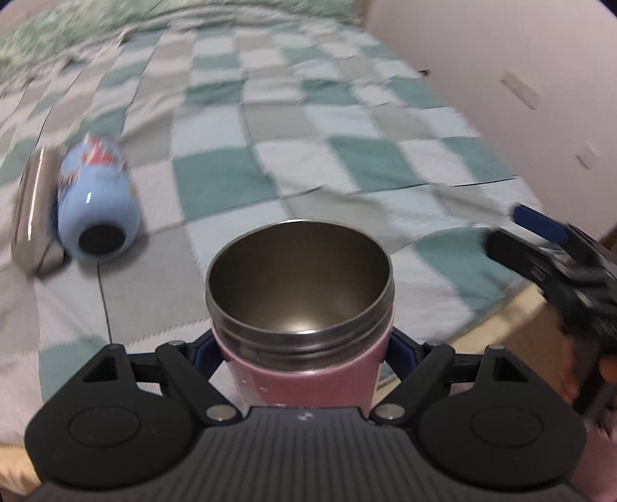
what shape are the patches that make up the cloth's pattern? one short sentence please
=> they're squares and rectangles laid out in a grid.
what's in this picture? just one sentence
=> a black gripper holds an open pink container with a metal rim over a checked cloth, with a blue container and a shiny metal one lying to the left and another black gripper on the right.
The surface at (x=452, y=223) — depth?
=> 12.1 in
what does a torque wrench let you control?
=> how tightly a bolt is turned
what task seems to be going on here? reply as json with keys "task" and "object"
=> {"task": "holding or moving a container with a gripper", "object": "open pink container with a metal rim"}
